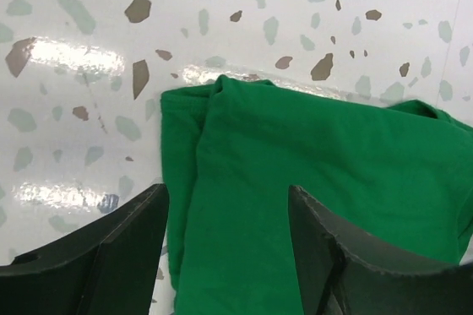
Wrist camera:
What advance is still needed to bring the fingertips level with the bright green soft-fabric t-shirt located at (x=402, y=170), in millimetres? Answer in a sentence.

The forward distance from the fingertips along the gripper's axis to the bright green soft-fabric t-shirt located at (x=402, y=170) is 66 millimeters.

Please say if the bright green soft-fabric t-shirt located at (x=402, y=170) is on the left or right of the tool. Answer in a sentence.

The side of the gripper that the bright green soft-fabric t-shirt located at (x=402, y=170) is on is the right.

